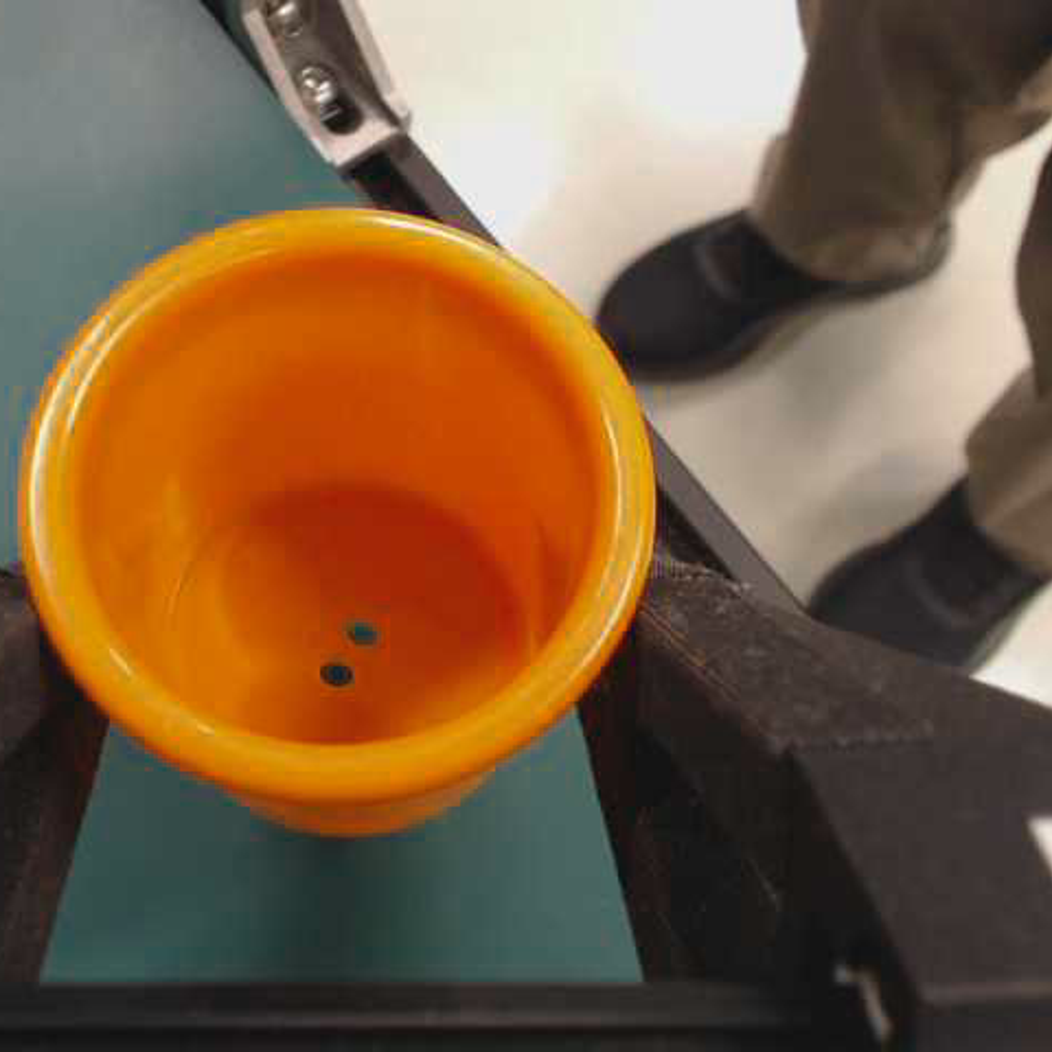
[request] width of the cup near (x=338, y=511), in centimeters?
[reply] 5.5 cm
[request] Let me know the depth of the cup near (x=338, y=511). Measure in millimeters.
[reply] 163 mm
